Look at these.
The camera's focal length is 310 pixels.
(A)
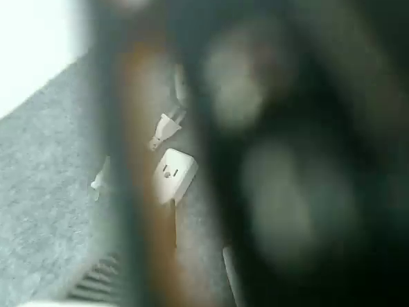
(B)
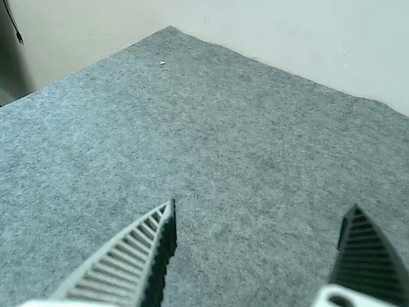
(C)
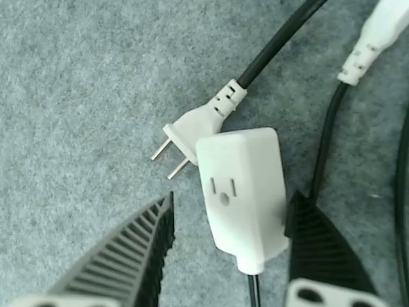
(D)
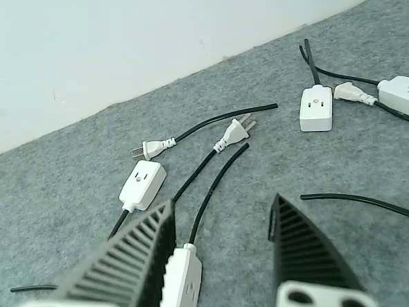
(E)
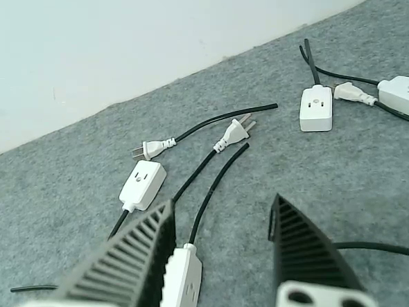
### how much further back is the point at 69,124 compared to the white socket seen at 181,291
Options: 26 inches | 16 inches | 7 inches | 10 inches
10 inches

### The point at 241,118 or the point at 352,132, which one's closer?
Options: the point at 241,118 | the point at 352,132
the point at 352,132

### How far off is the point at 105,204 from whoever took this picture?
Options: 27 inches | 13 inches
13 inches

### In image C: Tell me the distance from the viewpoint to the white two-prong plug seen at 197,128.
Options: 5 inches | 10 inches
5 inches

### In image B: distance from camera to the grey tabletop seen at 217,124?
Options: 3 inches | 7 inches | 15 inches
15 inches

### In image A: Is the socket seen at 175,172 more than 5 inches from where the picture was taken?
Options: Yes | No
Yes

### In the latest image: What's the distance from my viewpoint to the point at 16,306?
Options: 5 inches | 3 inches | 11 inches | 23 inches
11 inches

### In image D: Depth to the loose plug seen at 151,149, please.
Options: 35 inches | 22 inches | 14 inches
14 inches

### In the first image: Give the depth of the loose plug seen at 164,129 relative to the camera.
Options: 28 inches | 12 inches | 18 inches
12 inches

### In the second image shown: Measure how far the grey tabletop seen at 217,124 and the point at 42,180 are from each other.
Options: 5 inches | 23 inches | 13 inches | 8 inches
8 inches

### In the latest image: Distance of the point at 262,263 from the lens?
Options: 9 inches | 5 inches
9 inches

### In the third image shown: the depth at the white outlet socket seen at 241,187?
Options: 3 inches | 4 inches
4 inches

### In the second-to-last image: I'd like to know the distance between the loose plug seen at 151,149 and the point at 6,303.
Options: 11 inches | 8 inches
8 inches

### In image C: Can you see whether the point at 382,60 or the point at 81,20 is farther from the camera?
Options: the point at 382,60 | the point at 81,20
the point at 81,20

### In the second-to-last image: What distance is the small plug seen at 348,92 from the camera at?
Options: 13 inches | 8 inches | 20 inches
13 inches

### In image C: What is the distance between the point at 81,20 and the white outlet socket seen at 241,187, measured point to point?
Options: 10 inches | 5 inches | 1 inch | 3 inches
5 inches

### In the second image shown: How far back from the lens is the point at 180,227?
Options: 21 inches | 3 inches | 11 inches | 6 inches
11 inches

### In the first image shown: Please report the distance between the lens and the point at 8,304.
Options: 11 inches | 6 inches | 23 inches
11 inches

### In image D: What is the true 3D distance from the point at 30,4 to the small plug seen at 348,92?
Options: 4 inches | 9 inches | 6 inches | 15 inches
15 inches

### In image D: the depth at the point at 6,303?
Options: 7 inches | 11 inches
11 inches

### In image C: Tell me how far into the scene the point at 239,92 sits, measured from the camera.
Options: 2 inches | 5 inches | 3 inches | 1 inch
5 inches

